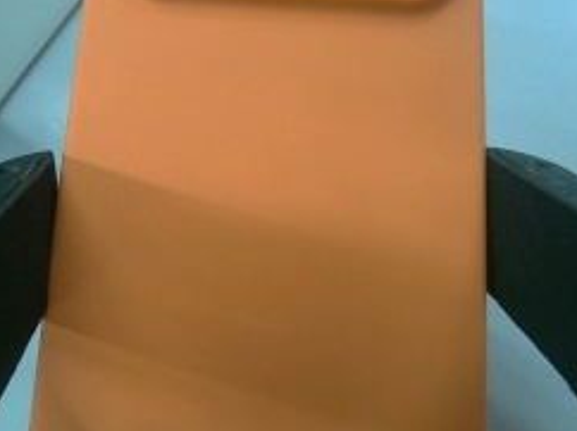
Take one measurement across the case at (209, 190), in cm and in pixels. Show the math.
Physical size ~ 6.9 cm
Opposite edges: (60, 190), (485, 190)
Size in the image = 485 - 60 = 425 px
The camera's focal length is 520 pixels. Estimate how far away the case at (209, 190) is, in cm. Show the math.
Depth = focal length * physical size / size in the image = 520 * 6.9 / 425 = 8.4 cm
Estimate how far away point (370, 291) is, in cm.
8.2
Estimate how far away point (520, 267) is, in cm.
7.9
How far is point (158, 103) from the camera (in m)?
0.09
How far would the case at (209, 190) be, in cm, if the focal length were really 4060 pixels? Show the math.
Depth = focal length * physical size / size in the image = 4060 * 6.9 / 425 = 65.9 cm
